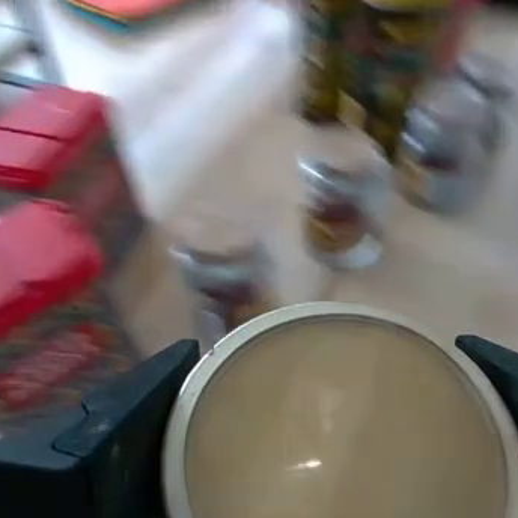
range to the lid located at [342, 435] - 0.09 metres.
